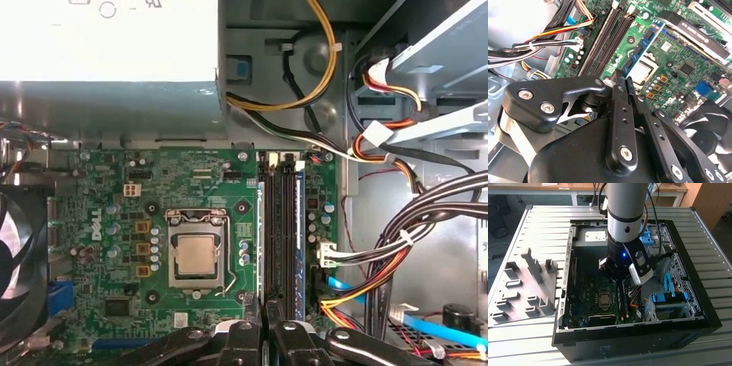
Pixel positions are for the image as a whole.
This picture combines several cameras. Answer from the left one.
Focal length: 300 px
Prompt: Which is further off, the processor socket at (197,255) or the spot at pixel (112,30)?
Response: the processor socket at (197,255)

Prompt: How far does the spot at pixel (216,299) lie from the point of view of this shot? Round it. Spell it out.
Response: twenty-six centimetres

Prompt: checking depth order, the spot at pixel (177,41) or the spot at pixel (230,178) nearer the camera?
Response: the spot at pixel (177,41)

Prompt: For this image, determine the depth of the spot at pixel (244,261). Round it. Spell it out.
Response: twenty-five centimetres

